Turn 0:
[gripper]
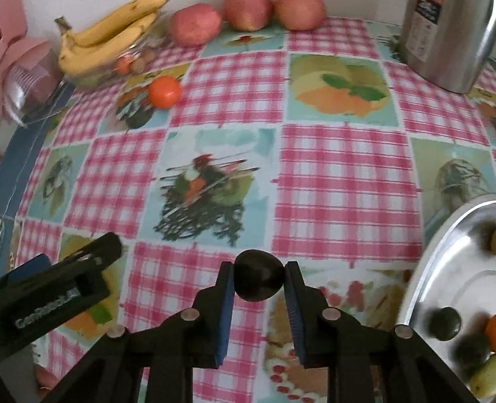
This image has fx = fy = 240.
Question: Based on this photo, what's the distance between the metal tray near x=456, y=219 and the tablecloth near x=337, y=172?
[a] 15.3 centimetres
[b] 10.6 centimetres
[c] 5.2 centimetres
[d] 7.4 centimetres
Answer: b

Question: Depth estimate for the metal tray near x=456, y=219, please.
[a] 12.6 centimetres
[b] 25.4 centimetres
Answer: a

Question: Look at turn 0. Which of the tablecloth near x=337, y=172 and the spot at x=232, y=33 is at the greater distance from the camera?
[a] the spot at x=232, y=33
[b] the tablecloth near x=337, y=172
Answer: a

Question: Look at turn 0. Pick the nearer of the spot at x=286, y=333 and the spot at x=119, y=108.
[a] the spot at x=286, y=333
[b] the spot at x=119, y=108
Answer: a

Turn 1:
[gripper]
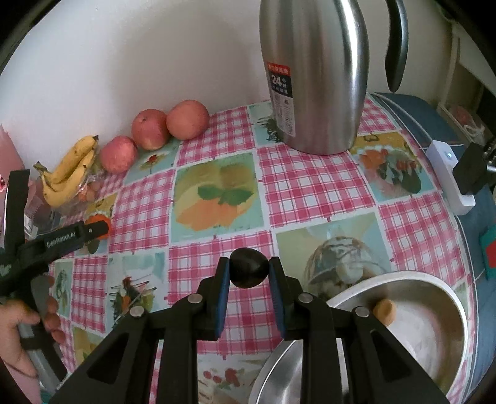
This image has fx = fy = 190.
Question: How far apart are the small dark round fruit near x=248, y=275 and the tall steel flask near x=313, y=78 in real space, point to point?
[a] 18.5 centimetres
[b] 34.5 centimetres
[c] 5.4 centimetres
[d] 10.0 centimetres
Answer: a

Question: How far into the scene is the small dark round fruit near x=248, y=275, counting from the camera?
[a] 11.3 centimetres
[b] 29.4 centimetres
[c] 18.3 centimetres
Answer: a

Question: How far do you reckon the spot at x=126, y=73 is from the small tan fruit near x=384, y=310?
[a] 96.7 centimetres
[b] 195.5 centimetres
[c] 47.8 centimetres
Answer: c

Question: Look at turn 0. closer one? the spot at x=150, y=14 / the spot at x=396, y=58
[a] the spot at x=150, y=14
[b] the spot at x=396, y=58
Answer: b

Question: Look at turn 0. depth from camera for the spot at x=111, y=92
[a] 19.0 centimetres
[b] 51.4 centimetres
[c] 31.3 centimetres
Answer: c

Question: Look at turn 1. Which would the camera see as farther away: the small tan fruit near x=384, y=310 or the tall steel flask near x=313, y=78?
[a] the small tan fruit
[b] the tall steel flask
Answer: b

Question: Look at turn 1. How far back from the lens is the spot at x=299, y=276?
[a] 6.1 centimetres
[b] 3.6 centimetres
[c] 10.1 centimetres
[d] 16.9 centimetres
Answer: d

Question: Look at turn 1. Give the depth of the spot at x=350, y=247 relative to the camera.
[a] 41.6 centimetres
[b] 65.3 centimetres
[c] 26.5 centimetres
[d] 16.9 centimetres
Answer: d

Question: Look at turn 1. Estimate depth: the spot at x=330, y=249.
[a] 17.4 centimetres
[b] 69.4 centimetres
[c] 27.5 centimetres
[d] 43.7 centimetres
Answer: a

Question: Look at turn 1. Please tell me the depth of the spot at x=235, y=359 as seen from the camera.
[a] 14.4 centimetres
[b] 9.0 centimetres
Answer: a

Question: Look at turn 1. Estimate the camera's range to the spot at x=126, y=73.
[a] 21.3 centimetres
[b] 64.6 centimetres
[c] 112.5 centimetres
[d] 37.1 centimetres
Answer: a

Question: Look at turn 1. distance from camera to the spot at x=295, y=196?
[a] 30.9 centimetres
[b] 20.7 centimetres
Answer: b

